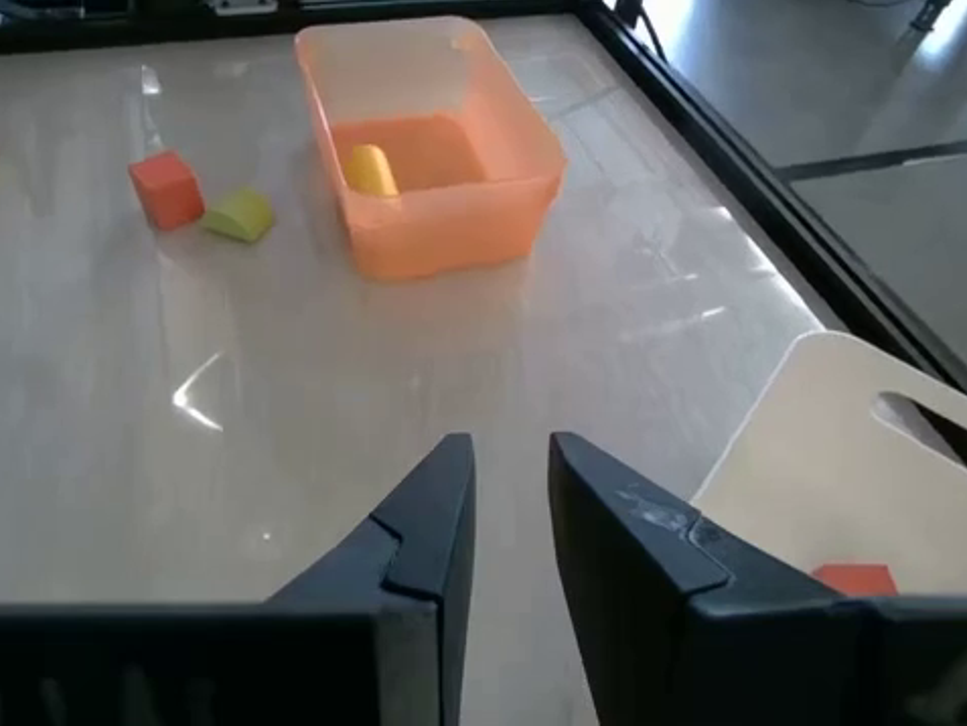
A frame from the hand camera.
Question: Quick one: is the red block near column 167, row 187 under 0.015 m wide?
Answer: no

Question: What depth does the camera see the red block near column 167, row 187 at? Report lengths in metres. A rough figure will do.
Answer: roughly 0.38 m

